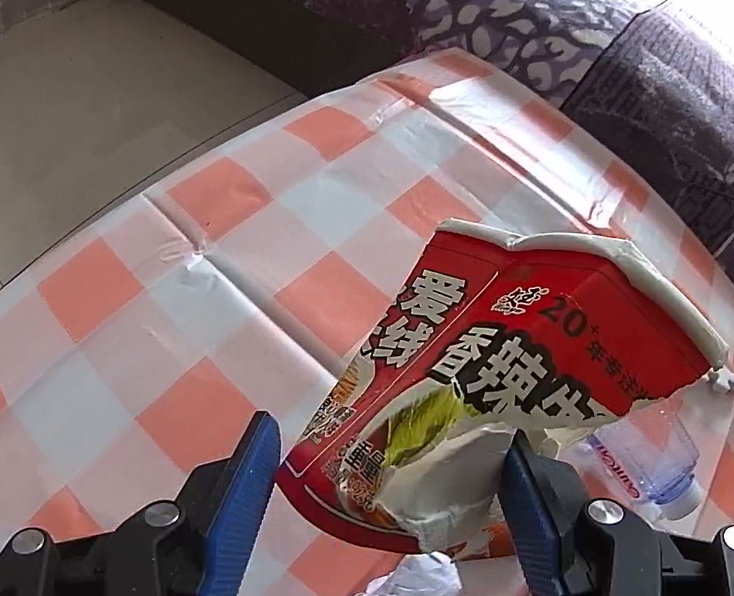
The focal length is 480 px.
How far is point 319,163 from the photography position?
14.03 inches

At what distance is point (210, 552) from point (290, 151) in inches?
12.95

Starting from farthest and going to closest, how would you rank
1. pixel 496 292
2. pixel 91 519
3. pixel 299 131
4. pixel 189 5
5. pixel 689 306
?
1. pixel 189 5
2. pixel 299 131
3. pixel 91 519
4. pixel 496 292
5. pixel 689 306

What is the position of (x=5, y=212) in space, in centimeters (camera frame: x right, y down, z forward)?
(-54.7, -13.0, 56.1)

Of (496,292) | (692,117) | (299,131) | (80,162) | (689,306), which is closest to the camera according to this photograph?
(689,306)

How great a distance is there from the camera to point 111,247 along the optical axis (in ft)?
0.917

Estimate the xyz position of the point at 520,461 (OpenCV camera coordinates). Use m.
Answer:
(0.030, 0.032, 0.086)

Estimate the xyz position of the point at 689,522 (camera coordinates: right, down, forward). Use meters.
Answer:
(0.245, 0.171, 0.272)

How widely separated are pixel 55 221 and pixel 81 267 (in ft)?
1.378

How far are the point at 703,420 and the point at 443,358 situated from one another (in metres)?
0.355

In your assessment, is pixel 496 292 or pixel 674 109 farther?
pixel 674 109

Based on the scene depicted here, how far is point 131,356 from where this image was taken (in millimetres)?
250

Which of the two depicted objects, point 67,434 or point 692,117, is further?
point 692,117

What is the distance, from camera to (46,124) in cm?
66.0

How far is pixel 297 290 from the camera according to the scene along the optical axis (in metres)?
0.298

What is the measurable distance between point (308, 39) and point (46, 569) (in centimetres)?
78.6

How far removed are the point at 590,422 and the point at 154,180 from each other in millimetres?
705

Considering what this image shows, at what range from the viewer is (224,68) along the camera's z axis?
817mm

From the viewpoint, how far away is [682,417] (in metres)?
0.319

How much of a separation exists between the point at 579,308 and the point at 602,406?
0.020 m

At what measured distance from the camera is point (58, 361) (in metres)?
0.235

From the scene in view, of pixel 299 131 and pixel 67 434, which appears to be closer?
pixel 67 434

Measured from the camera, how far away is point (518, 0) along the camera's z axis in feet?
1.600
